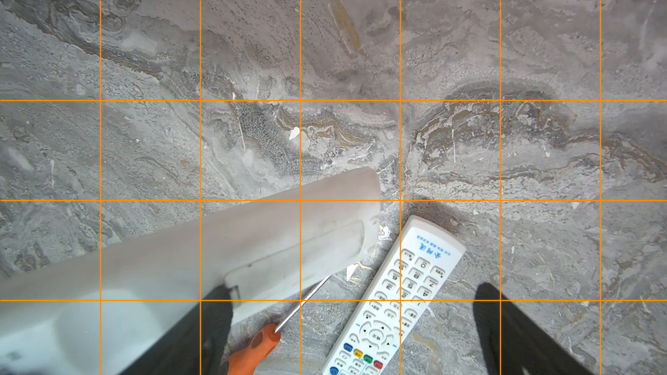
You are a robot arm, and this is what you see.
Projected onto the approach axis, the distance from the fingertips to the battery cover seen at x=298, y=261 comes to 1.5 centimetres.
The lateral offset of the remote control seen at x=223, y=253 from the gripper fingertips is 4.4 centimetres to the left.
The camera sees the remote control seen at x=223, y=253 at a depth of 9.0 centimetres.
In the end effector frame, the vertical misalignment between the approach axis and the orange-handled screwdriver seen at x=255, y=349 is 18.6 centimetres down.
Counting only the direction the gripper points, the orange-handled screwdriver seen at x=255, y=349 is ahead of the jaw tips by 8.3 centimetres.
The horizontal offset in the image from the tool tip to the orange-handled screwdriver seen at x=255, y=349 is 9.1 centimetres to the left.
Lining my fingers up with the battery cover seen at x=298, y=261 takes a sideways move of 2.0 centimetres to the left.
